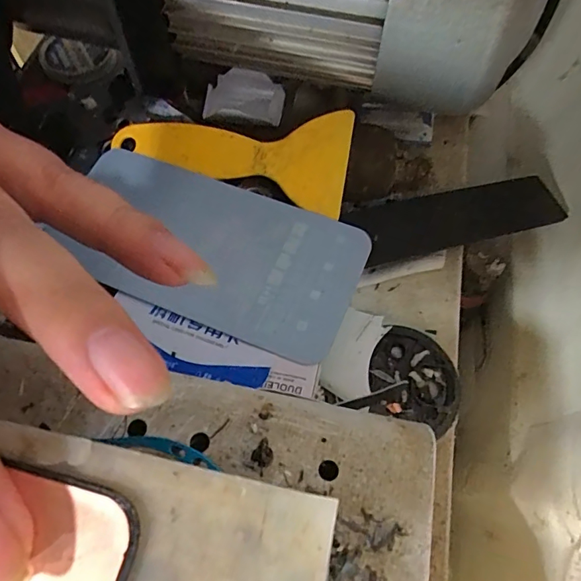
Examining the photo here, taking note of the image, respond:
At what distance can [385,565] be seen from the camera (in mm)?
127

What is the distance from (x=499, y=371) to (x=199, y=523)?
0.962 ft

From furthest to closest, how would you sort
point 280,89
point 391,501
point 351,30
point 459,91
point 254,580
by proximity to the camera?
1. point 280,89
2. point 459,91
3. point 351,30
4. point 391,501
5. point 254,580

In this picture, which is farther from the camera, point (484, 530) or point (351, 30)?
point (484, 530)

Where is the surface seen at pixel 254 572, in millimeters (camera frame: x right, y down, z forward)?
(-6, 48, 80)

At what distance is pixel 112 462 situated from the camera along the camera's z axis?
0.09m

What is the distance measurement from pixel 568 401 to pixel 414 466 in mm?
147

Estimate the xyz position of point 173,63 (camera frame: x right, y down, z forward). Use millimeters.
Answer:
(-64, -123, 252)

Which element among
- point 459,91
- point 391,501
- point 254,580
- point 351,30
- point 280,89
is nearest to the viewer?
point 254,580

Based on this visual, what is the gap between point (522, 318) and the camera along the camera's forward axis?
308 mm

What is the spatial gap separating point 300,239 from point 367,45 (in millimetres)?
95

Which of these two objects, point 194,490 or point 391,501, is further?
point 391,501

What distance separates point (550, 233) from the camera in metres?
0.30

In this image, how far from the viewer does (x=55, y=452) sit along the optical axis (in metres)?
0.09

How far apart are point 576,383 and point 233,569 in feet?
0.73

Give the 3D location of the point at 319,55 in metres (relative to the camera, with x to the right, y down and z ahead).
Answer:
(0.014, -0.116, 0.229)

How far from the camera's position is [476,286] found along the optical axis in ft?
1.13

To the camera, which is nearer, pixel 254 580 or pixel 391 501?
pixel 254 580

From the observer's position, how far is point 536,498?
236mm

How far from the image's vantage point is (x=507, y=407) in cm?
29.4

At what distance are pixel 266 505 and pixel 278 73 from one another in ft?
0.77

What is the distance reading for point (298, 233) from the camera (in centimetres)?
23.6

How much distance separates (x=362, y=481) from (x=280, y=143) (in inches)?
7.01
